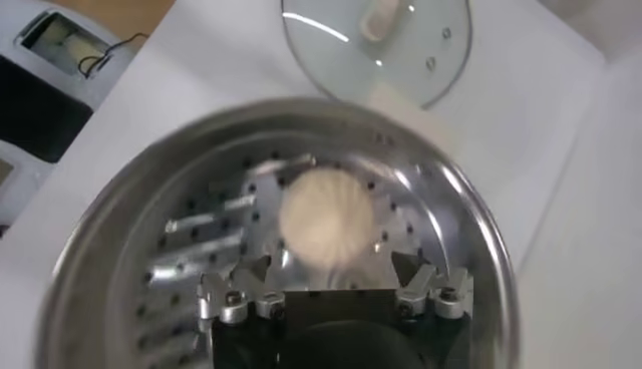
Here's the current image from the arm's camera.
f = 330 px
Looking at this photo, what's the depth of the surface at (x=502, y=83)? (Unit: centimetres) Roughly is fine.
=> 51 centimetres
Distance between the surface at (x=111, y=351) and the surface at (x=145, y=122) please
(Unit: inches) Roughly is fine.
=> 10 inches
